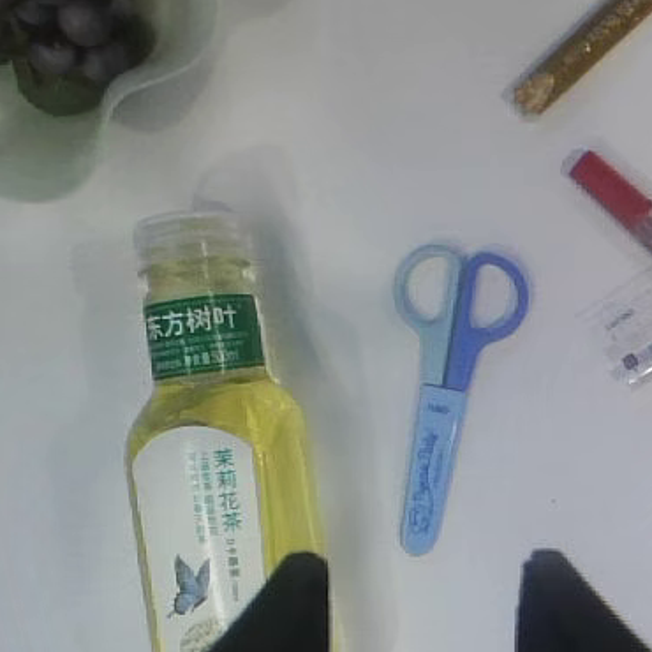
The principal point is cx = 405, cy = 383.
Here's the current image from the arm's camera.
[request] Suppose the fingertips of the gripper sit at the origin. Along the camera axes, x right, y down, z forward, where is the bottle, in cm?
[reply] (-6.7, -0.2, 17.8)
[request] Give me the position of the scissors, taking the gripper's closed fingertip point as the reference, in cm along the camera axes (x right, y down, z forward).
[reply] (1.6, -4.8, 22.3)
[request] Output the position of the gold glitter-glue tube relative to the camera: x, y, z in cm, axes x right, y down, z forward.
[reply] (7.7, -13.6, 32.9)
